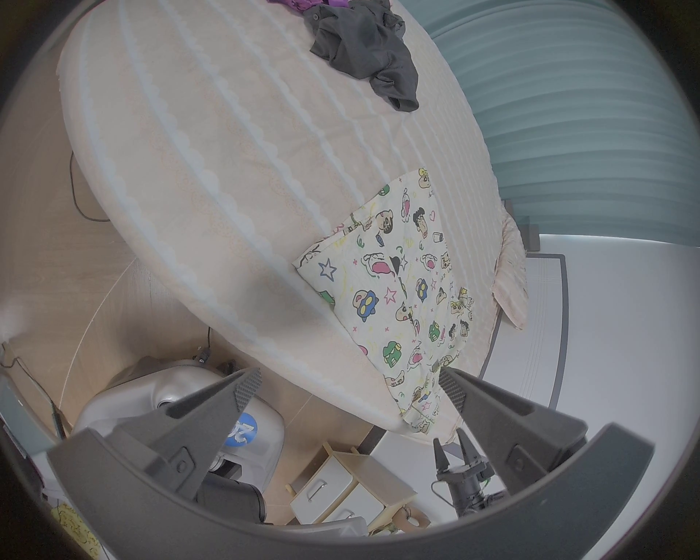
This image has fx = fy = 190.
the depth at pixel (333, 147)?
I'd estimate 23.3 cm.

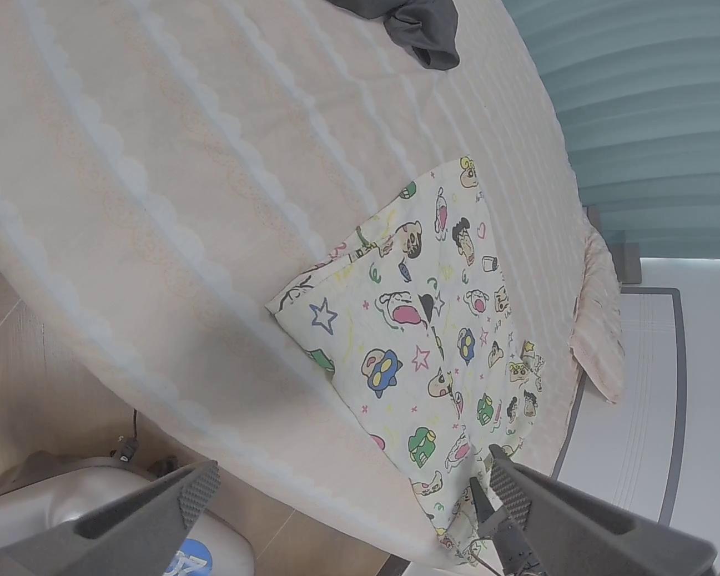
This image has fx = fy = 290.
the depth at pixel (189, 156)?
I'd estimate 16.9 cm.

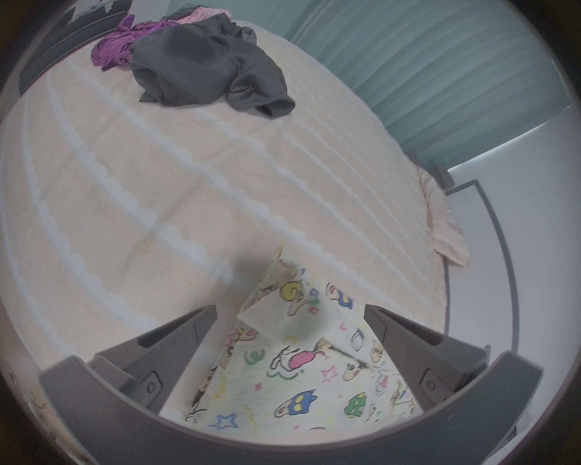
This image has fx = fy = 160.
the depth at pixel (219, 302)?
I'd estimate 12.9 cm.

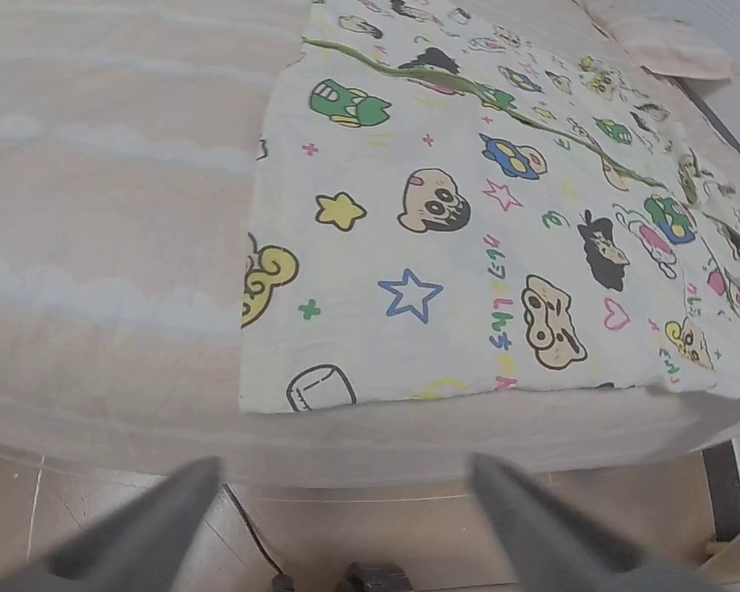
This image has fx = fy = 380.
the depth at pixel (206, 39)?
I'd estimate 21.1 cm.

